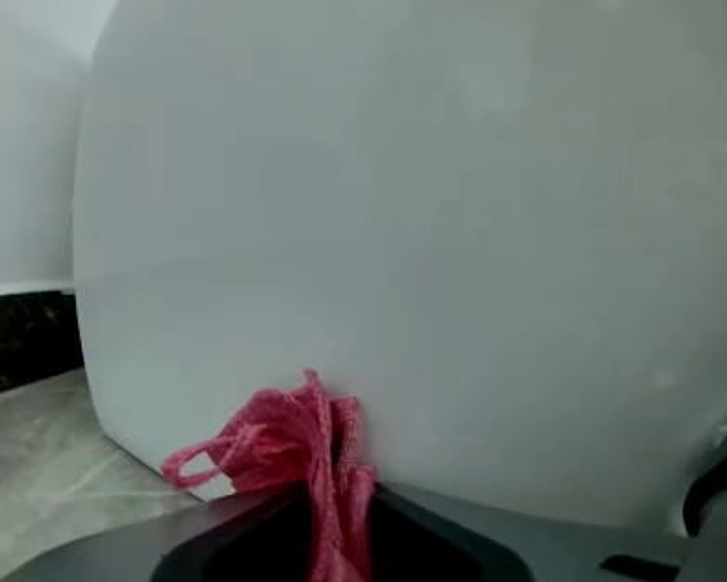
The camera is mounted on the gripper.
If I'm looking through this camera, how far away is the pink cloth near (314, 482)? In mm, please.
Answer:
82 millimeters
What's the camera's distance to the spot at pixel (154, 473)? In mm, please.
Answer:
139 millimeters
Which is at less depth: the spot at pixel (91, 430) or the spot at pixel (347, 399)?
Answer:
the spot at pixel (347, 399)
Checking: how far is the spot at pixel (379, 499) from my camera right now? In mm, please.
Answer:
79 millimeters
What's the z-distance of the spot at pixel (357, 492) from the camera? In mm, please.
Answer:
83 millimeters
